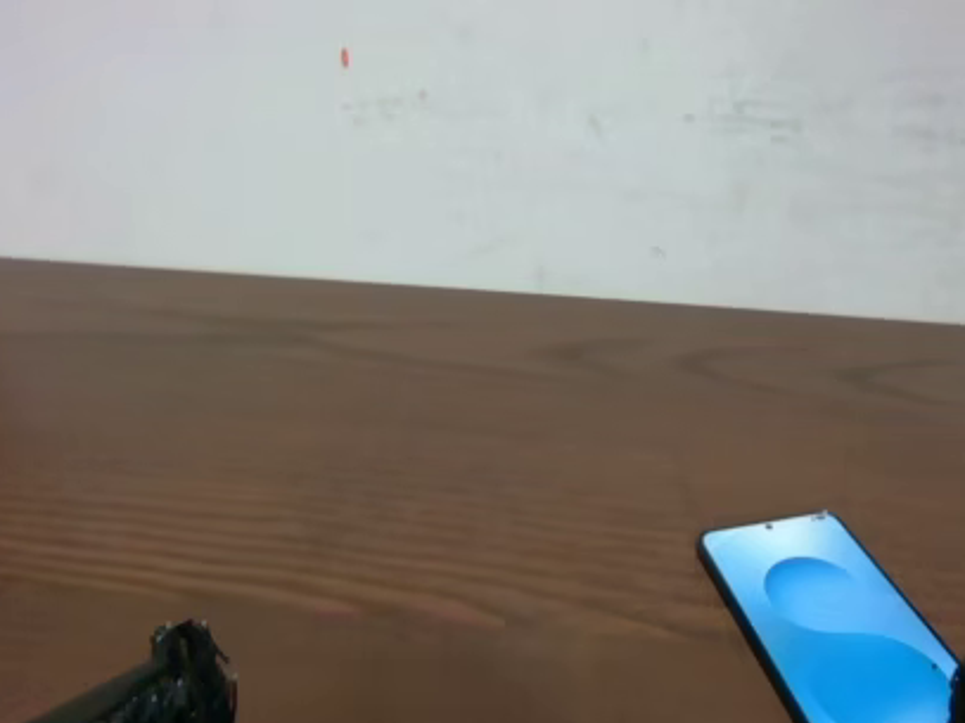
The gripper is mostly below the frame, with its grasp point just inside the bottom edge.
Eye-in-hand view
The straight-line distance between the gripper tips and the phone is 24 cm.
